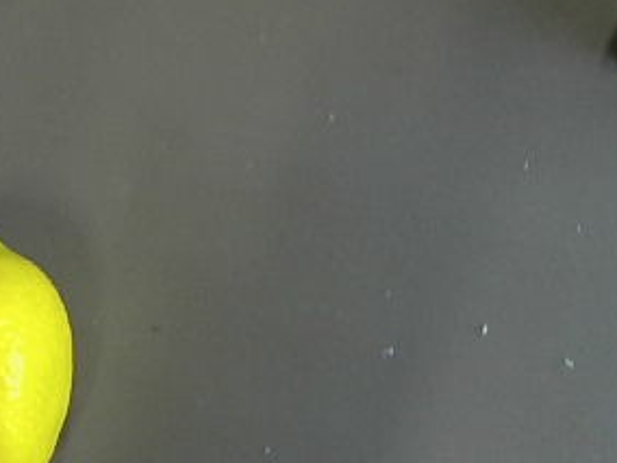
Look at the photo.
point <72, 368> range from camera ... 33.3 cm.
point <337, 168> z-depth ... 34.1 cm.
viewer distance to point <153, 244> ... 34.6 cm.
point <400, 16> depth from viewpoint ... 34.1 cm.
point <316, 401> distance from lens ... 33.8 cm.
